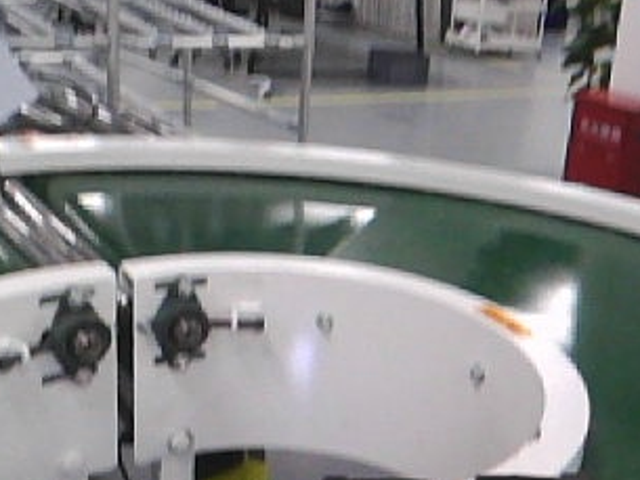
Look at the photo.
The camera is separated from point <84, 405> by 1109 millimetres.
In this image, the depth of point <120, 434> is roughly 1155 millimetres.
The estimated distance from point <519, 319> to point <183, 156> is 665 millimetres.
